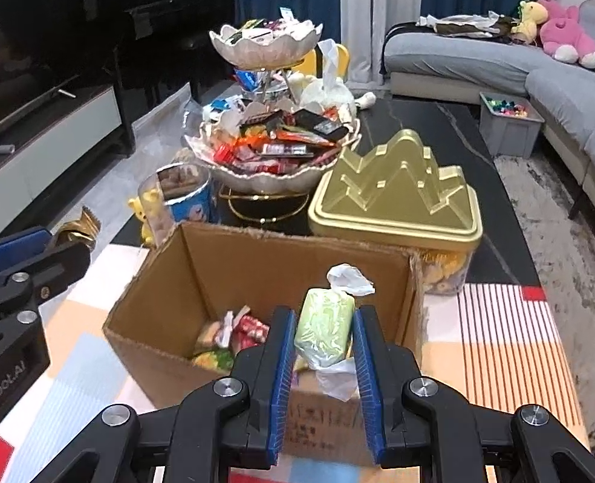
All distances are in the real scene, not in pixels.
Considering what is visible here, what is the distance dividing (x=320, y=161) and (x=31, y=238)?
440mm

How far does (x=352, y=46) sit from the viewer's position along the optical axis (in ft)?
7.409

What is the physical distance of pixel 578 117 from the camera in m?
0.989

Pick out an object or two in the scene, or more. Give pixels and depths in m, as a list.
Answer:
- pale green wrapped snack [326, 332]: 0.115 m
- colourful checked mat [493, 343]: 0.383 m
- gold mountain-shaped tin [396, 193]: 0.392 m
- black counter [439, 119]: 0.871 m

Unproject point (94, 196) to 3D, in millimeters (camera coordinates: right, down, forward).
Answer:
(-902, -182, 1467)

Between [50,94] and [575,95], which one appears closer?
[575,95]

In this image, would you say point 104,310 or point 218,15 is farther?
point 218,15

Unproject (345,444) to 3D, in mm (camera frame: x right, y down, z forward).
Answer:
(34, 156, 254)

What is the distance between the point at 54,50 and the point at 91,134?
0.514 metres

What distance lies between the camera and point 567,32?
1.456m

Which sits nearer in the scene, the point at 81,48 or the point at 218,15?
the point at 81,48

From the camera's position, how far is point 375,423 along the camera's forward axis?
0.243ft

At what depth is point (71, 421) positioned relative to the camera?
332 millimetres

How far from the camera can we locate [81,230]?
156mm

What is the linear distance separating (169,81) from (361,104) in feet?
4.890

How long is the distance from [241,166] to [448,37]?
1.666 meters

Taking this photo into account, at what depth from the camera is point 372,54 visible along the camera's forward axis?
89.65 inches

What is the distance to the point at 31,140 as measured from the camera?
1102 millimetres
